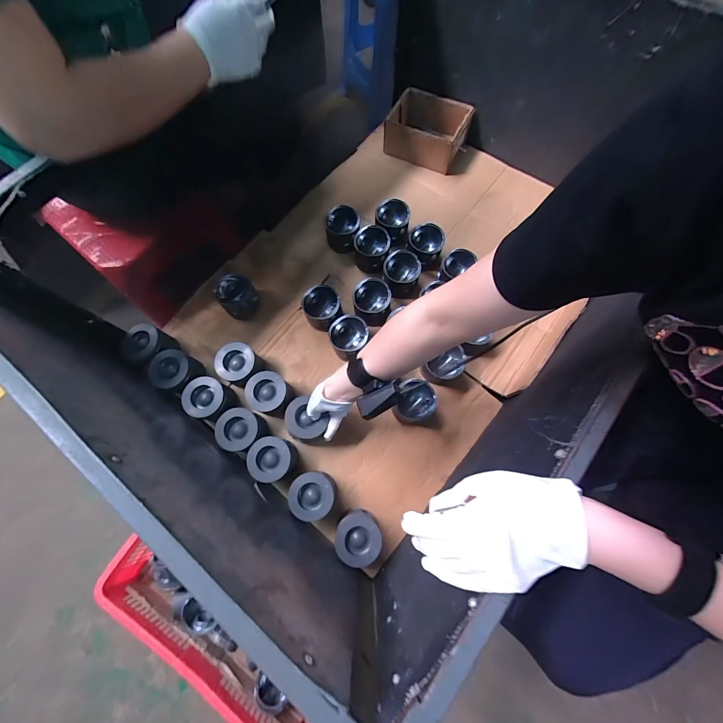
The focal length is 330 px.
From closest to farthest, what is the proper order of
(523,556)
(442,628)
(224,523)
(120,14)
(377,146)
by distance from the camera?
(523,556)
(442,628)
(224,523)
(120,14)
(377,146)

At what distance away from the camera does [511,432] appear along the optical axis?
49.9 centimetres

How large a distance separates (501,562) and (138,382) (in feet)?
2.190

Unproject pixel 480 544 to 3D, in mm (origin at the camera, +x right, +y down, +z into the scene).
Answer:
(106, 163, 293)

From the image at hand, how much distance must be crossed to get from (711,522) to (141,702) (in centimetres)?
126.0

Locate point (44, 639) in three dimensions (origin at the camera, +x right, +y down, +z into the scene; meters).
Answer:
(-0.835, 0.734, 0.874)

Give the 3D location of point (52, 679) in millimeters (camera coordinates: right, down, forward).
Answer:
(-780, 802, 835)

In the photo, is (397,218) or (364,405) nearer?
(364,405)

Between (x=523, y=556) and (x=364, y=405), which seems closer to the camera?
(x=523, y=556)

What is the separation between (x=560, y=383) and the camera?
0.467m

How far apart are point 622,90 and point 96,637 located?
5.639 feet

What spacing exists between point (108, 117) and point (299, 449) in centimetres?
59.9

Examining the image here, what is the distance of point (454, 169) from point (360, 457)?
0.792m

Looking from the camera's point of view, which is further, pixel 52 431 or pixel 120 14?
pixel 120 14

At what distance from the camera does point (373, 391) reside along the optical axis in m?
0.495

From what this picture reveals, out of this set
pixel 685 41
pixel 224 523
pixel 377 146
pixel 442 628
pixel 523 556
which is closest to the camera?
pixel 523 556

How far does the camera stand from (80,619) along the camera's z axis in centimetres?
88.1

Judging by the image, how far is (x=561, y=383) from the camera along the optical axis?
462mm

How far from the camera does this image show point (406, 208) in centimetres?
80.1

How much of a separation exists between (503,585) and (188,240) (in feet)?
2.725

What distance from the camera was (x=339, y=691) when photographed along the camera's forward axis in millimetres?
294

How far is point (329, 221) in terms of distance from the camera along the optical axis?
79.5 centimetres

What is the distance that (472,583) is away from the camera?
301 millimetres
